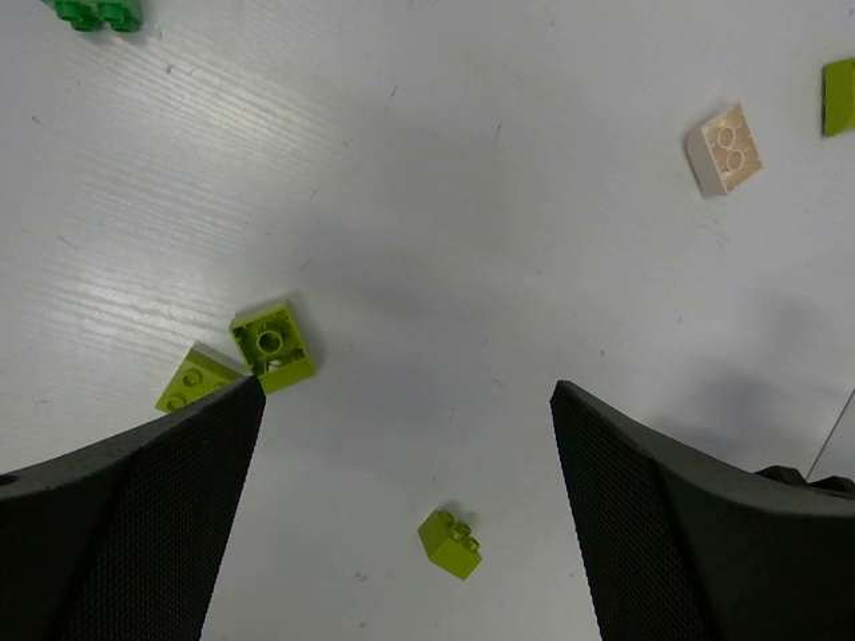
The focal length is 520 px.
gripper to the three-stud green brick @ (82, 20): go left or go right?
For the three-stud green brick @ (82, 20), it's left.
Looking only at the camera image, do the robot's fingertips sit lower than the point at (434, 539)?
No.
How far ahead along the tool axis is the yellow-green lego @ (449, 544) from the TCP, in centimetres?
2.0 centimetres or so.
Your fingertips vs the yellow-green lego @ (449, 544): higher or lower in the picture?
The fingertips are higher in the picture.
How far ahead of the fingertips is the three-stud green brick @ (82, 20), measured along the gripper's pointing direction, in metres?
Around 0.161 metres to go.
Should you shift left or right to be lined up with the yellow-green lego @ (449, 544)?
Right.
